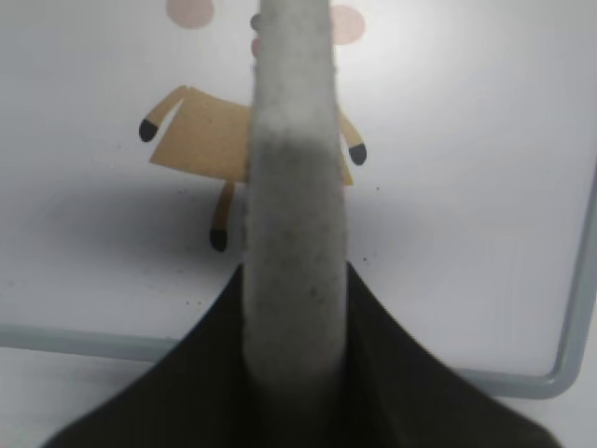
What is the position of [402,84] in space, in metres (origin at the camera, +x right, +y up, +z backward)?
(0.030, 0.036, -0.135)

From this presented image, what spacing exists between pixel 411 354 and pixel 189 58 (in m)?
0.10

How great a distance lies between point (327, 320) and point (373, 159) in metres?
0.07

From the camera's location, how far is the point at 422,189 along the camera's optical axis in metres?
0.14

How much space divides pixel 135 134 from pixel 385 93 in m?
0.08

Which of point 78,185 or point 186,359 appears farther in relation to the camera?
point 78,185

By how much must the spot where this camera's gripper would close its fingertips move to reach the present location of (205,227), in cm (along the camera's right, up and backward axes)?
(-2.9, 1.9, -2.4)

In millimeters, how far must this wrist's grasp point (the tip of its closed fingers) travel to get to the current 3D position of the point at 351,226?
34

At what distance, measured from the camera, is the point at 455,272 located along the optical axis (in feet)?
0.48

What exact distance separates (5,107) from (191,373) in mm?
113

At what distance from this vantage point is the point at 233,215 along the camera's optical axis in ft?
0.47

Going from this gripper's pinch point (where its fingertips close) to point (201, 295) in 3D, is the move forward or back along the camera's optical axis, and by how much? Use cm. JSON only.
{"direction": "forward", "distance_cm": 2.8}

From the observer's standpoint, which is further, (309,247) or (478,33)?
(478,33)

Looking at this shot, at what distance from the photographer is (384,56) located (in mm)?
134

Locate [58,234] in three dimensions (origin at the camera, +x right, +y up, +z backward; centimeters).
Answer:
(-7.7, -0.9, -14.7)

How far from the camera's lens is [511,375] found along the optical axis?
15.2 centimetres

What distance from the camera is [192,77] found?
0.14 meters

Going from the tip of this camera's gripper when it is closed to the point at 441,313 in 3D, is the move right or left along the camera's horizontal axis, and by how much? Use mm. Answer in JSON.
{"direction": "right", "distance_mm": 47}

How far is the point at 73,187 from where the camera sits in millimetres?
143

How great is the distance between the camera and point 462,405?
2.49 inches

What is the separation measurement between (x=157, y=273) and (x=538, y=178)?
0.12 m

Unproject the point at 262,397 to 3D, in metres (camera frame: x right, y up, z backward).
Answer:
(-0.006, -0.033, -0.079)

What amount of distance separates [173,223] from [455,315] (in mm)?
95

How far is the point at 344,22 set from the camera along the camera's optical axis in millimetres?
132
